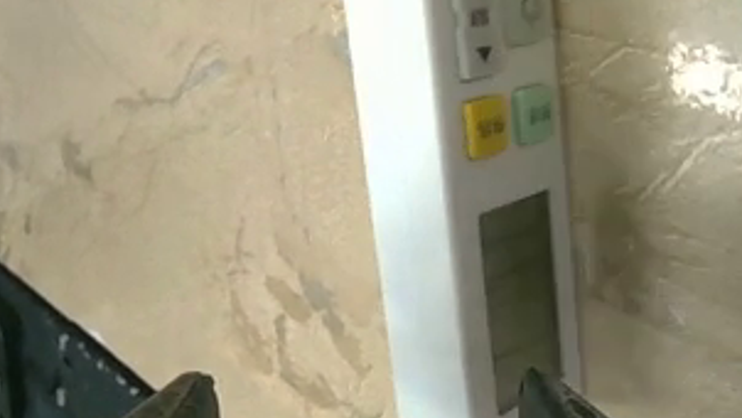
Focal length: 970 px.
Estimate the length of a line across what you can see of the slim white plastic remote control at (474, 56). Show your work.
Physical span ≈ 3.6 cm
Endpoints: (354, 69), (552, 49)
Span in pixels = √((552 − 354)² + (69 − 49)²) = 199 px
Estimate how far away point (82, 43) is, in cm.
31.1
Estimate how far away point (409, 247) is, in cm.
16.9
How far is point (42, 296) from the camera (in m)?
0.39
